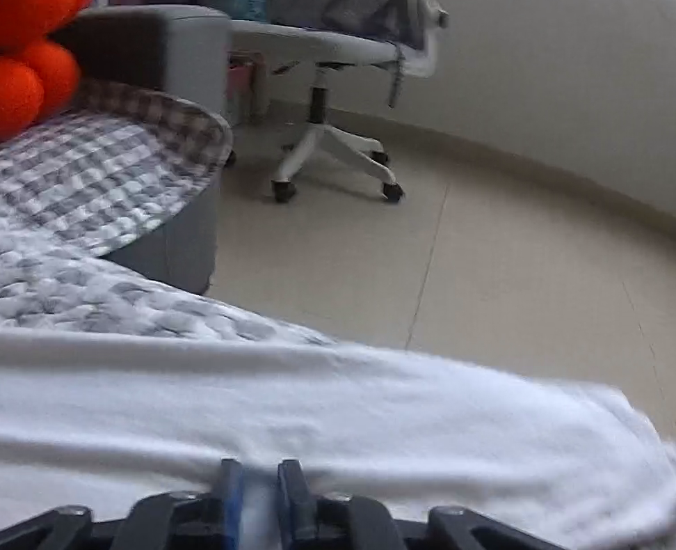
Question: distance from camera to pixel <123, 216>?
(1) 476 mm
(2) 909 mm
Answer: (1) 476 mm

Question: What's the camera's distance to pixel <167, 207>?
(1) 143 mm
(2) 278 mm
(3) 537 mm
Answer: (3) 537 mm

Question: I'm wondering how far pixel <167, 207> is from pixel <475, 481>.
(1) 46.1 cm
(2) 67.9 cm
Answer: (1) 46.1 cm

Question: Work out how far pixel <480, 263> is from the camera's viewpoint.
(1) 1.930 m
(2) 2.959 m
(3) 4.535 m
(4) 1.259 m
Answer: (4) 1.259 m

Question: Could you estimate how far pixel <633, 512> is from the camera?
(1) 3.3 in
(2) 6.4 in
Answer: (2) 6.4 in

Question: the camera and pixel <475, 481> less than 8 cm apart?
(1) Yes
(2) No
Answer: (2) No

